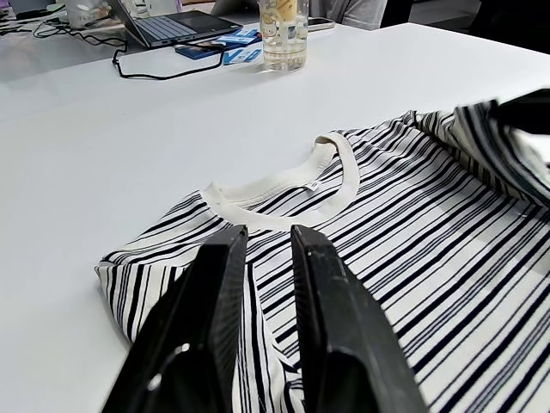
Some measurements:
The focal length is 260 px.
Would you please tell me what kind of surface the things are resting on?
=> They are resting on a smooth white tabletop.
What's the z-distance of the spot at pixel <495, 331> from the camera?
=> 15.7 cm
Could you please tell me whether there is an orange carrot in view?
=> No, there isn't one.
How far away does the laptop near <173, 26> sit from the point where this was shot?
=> 69.1 cm
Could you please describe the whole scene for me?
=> A black-and-white striped shirt with a cream collar is laid out in front of two black gripper fingers, with another dark object at the right edge by the fabric. Farther back are a laptop, some black cables, a few blue and white items and a clear cup holding a pale liquid.
